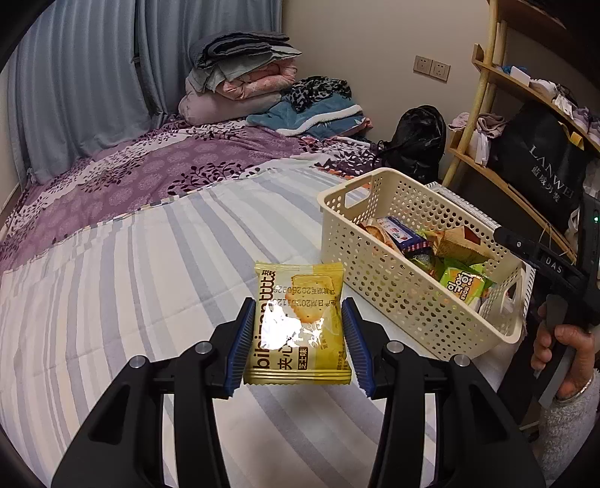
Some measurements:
(1) Camera-to-cream perforated basket at [394, 285] range? Report lengths in centimetres.
Solution: 23.9 cm
(2) How far is the yellow cracker packet at [300, 323] from me, looking through this camera? Report lengths in centimetres.
Solution: 10.9 cm
(3) What's the distance from my viewpoint to pixel [112, 251]? Report lengths in centimetres.
Solution: 33.8 cm
(4) Can you measure pixel [112, 251] to pixel [435, 178]? Report lengths in centimetres.
Solution: 100.0 cm
(5) how far the yellow cracker packet at [300, 323] from the cream perforated basket at [394, 285]
Report lengths in centimetres.
Solution: 16.8 cm
(6) Give the depth of pixel [475, 283] relative to the camera. Report lengths in centimetres.
Solution: 21.2 cm
(7) In terms of distance from the camera, does pixel [183, 96] exceed pixel [270, 369]? Write 1 for yes and 0 for no.
Solution: 1
